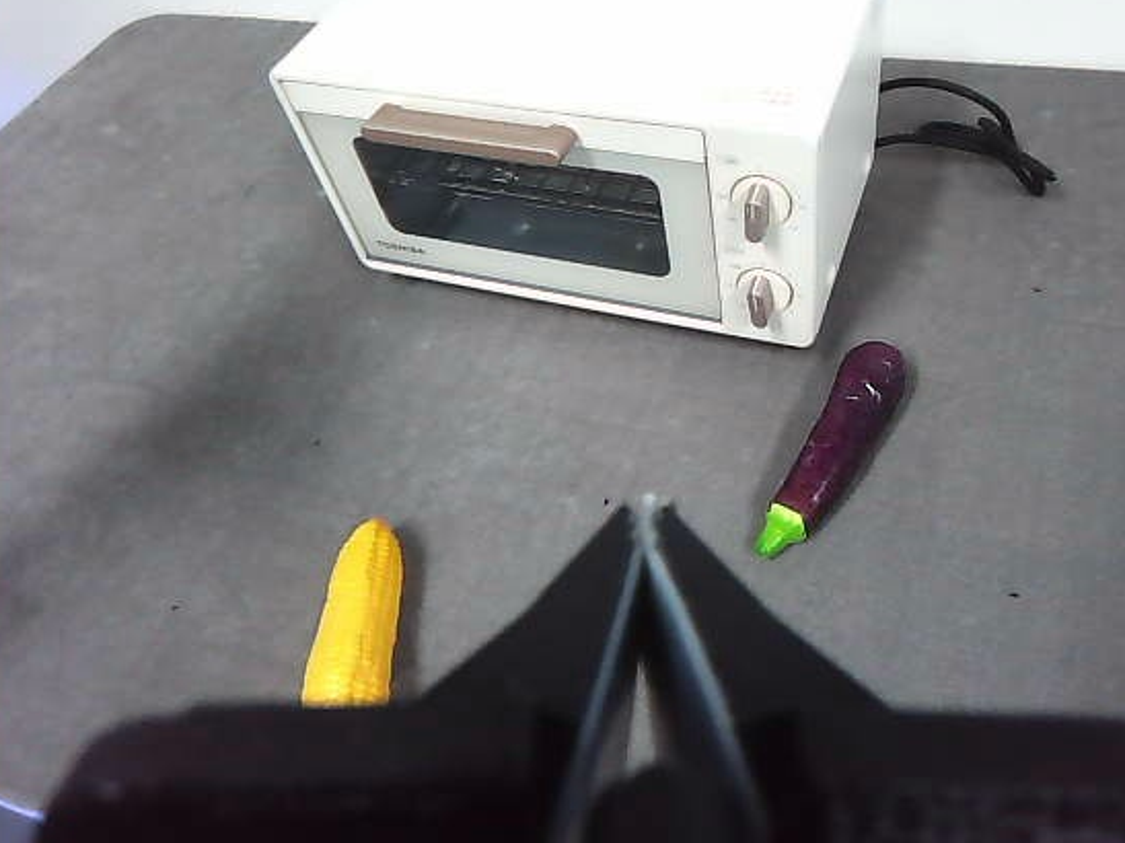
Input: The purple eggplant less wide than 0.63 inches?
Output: no
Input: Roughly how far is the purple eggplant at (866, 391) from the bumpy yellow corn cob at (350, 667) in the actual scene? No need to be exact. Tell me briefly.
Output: Best guess: 13 inches.
